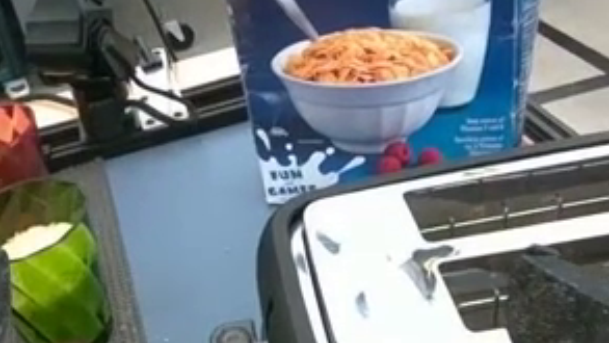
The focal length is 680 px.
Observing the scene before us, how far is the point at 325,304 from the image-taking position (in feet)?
0.811

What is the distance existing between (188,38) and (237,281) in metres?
2.387

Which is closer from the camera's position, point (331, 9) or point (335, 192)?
point (335, 192)

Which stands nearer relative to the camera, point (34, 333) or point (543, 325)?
point (543, 325)

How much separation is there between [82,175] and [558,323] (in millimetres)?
610

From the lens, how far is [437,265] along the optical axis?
0.842ft

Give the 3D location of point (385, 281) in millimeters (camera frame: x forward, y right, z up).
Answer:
(253, 28, -40)

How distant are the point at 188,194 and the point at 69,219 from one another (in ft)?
0.577

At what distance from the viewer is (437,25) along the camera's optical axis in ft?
1.528

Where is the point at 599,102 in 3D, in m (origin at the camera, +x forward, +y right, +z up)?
(2.112, 0.837, 0.200)

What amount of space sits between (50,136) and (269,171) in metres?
0.271

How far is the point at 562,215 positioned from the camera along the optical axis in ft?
0.949

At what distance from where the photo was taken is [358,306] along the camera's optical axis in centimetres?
24.4

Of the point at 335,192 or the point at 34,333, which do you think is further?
the point at 34,333

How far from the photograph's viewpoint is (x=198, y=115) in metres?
0.692

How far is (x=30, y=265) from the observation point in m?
0.405

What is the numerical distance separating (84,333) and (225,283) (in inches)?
4.63

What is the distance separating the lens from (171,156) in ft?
2.180

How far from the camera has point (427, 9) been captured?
460 mm

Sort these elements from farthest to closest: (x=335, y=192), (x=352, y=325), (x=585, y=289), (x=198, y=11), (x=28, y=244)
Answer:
(x=198, y=11) → (x=28, y=244) → (x=335, y=192) → (x=352, y=325) → (x=585, y=289)

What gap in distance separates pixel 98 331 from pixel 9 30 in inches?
97.07

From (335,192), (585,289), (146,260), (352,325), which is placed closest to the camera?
(585,289)

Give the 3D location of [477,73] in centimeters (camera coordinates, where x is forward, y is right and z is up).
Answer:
(48.3, 11.4, 6.7)
